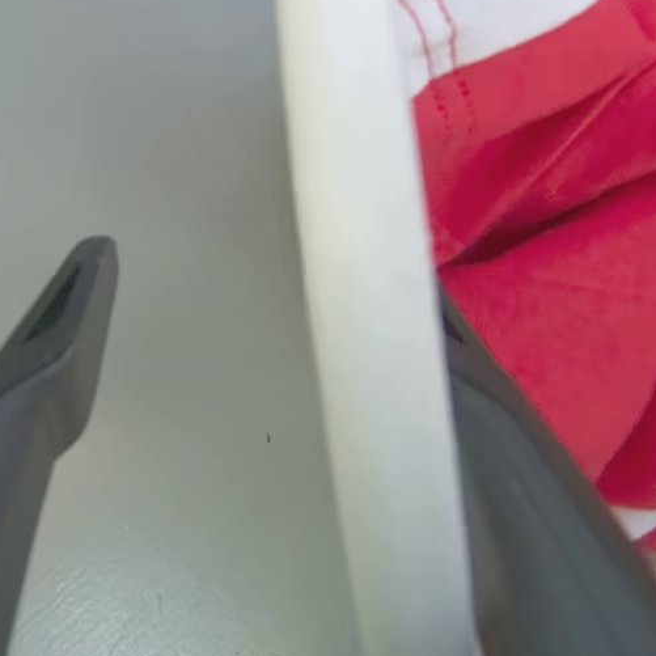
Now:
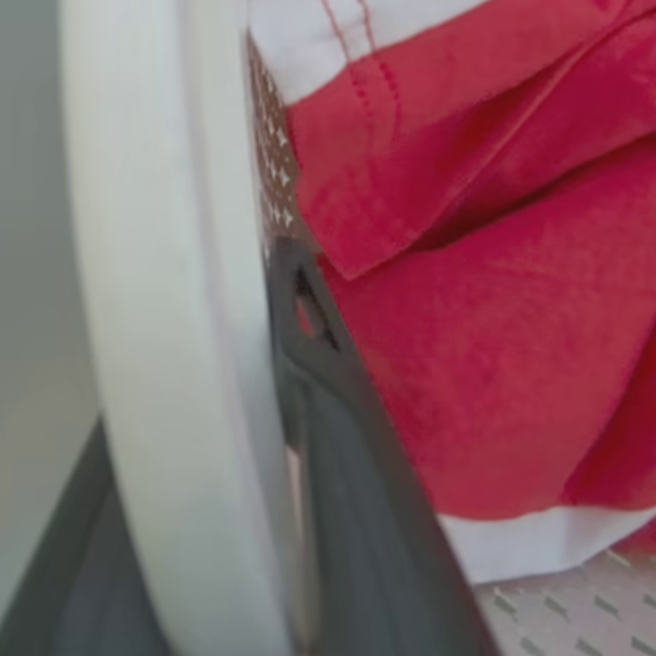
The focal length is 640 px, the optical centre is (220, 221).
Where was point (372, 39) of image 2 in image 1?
[454, 58]
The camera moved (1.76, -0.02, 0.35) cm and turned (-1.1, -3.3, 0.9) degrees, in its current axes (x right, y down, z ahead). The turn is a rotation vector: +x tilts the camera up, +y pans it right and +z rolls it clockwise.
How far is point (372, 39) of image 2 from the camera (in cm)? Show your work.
Match in image 1: (454, 58)
Lens distortion: small
Corrected for the turn = (454, 58) rotated by (1.1, 3.3, -0.9) degrees = (495, 37)
Parallax in x = 495 - 372 = 123 px
Pixels from centre = 495 - 220 = 275 px
Depth = (focal length * move right - pixels from centre * move ahead) / parallax = (640 * 1.76 - 275 * 0.35) / 123 = (1126.4 - 96.25) / 123 = 1030.15 / 123 = 8.4 cm
